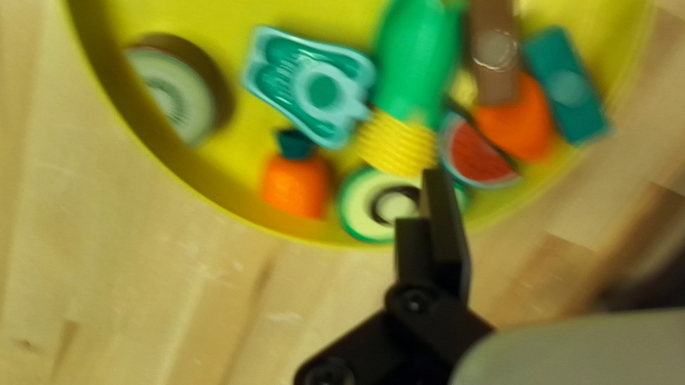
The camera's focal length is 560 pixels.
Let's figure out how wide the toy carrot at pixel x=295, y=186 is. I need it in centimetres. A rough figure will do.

roughly 3cm

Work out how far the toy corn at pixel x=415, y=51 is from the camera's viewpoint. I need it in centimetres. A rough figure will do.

roughly 24cm

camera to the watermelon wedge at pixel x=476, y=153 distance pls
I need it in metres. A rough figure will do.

roughly 0.28m

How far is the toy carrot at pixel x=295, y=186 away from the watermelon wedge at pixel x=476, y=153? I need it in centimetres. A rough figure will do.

roughly 9cm

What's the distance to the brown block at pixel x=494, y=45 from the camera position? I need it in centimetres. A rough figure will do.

roughly 24cm

